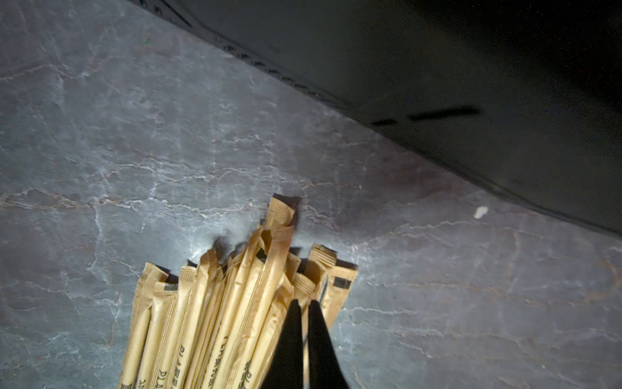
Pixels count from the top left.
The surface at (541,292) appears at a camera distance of 127 millimeters.
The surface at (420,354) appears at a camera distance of 139 millimeters.
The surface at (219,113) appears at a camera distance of 109 millimeters.
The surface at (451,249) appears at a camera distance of 123 millimeters.
